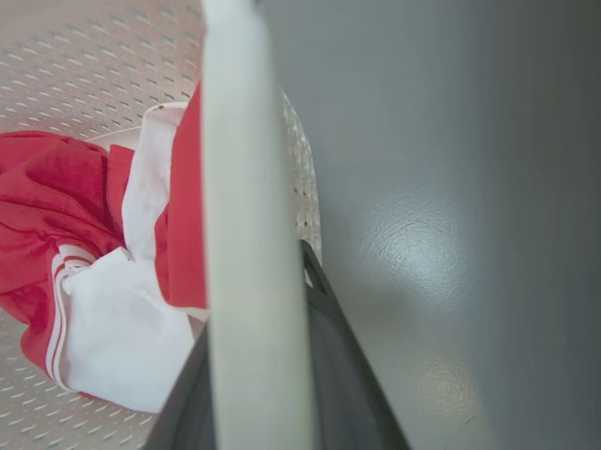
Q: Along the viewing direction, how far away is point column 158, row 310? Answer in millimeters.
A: 144 mm
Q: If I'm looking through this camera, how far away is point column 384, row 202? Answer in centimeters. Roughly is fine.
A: 22 cm
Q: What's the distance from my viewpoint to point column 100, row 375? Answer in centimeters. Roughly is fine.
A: 15 cm
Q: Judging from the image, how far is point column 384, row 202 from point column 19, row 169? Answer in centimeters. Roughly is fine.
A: 23 cm
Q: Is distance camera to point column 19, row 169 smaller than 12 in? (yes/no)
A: yes
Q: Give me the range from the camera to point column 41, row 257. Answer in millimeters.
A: 152 mm
